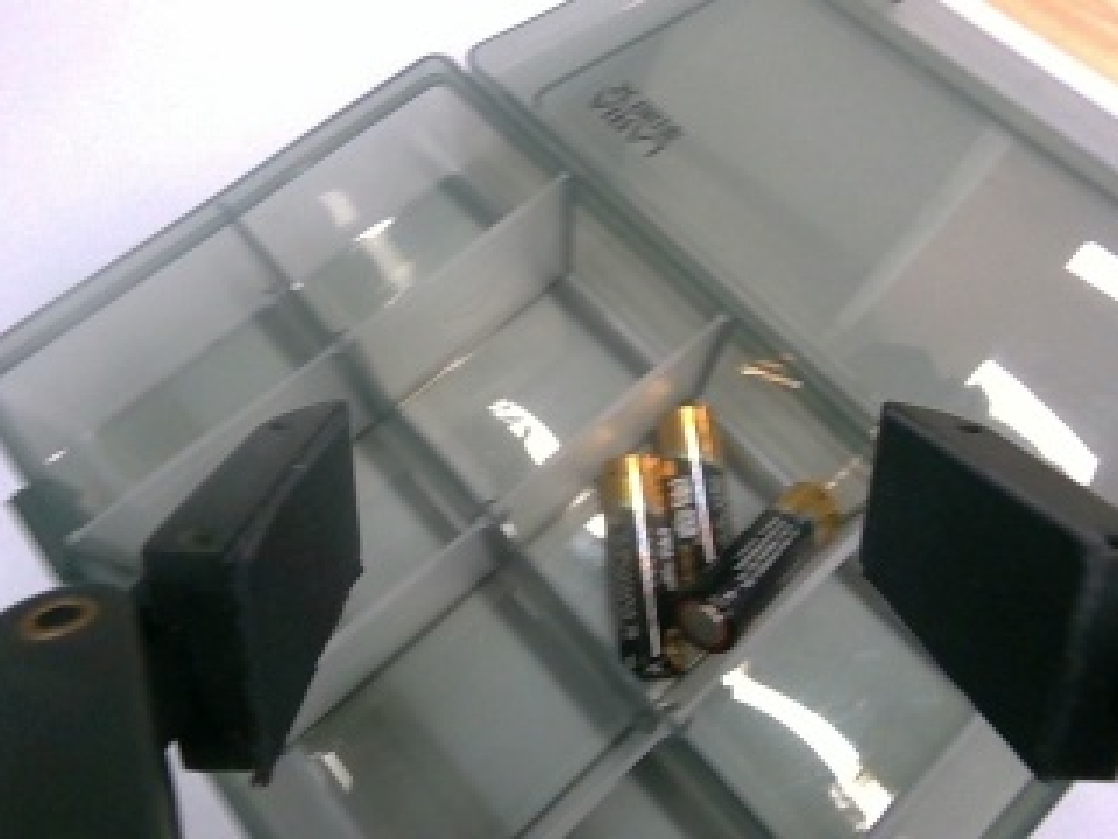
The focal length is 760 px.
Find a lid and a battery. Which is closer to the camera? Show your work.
Lid: at (959, 281), depth ≈ 19.9 cm
Battery: at (794, 526), depth ≈ 15.7 cm
Comparison: 15.7 < 19.9
Closer to the camera: battery
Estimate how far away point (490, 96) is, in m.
0.18
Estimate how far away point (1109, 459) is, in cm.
17.9
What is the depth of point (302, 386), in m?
0.16
